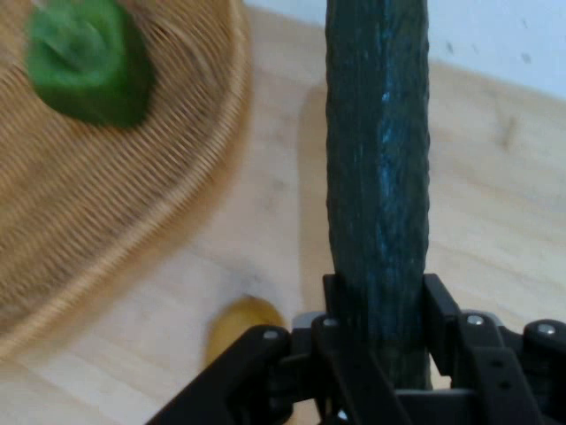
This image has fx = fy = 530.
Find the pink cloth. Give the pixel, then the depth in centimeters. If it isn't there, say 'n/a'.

n/a

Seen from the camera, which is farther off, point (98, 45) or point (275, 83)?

point (275, 83)

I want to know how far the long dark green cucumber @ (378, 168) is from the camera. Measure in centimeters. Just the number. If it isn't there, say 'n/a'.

15.6

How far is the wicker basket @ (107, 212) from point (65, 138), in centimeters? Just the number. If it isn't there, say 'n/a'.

7.3

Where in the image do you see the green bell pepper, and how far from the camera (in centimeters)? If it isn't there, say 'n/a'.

(84, 62), 33.5 cm

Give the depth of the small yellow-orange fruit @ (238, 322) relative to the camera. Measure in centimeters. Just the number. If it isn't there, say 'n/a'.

31.0

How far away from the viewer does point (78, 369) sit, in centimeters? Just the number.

38.0

